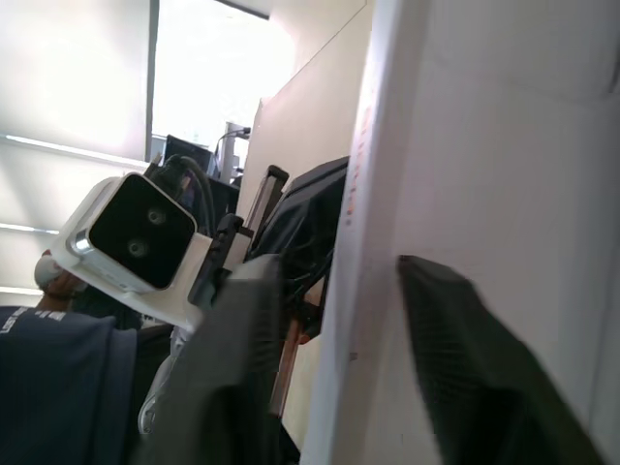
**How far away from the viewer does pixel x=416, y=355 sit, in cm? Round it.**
8

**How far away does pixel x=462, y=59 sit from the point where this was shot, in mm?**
103

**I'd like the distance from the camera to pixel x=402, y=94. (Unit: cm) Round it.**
10

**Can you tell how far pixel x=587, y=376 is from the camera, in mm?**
117

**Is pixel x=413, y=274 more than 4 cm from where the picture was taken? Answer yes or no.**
yes

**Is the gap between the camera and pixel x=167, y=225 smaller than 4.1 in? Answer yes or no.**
no

